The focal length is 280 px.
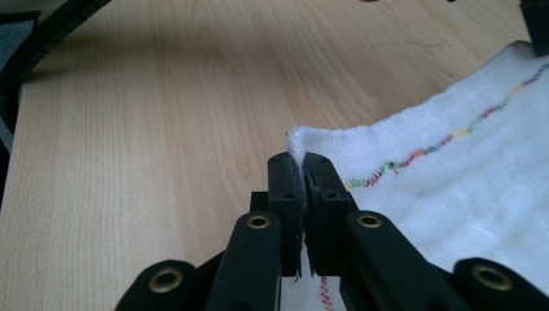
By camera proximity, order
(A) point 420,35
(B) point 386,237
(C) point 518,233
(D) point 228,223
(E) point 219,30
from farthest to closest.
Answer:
(A) point 420,35, (E) point 219,30, (C) point 518,233, (D) point 228,223, (B) point 386,237

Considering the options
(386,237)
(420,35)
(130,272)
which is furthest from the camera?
(420,35)

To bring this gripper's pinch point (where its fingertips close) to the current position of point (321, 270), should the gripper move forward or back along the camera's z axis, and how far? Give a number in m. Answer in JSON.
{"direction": "back", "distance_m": 0.036}

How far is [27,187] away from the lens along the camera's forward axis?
0.489 ft

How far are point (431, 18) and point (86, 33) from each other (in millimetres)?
363

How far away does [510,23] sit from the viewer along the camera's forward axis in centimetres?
36.5

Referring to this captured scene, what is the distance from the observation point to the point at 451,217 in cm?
17.9

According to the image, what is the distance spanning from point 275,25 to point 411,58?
0.139 meters

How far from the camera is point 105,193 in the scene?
0.505 feet

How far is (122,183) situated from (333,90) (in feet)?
0.557

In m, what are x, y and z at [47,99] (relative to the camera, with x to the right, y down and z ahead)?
(-0.147, -0.036, 0.181)

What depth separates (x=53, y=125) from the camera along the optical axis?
0.171 m

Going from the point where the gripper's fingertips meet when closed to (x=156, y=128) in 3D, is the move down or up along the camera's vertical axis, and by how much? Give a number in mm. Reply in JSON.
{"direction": "up", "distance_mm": 24}

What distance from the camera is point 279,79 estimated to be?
9.03 inches

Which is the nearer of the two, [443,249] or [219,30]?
[443,249]

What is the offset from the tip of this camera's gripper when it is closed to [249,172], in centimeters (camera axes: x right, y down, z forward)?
(-2.4, 0.5, 6.5)

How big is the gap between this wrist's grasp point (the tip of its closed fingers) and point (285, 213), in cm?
3.8

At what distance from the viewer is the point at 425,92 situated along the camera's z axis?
0.831ft

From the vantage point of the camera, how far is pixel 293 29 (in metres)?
0.273

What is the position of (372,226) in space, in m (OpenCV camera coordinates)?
(0.023, 0.017, 0.067)

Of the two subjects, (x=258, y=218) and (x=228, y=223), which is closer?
(x=258, y=218)

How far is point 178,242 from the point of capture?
147 millimetres

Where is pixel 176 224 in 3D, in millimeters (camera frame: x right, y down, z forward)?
(-53, 38, 152)

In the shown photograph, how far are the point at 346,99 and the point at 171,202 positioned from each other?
15.5cm

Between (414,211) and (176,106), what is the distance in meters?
0.172

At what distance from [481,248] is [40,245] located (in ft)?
0.803
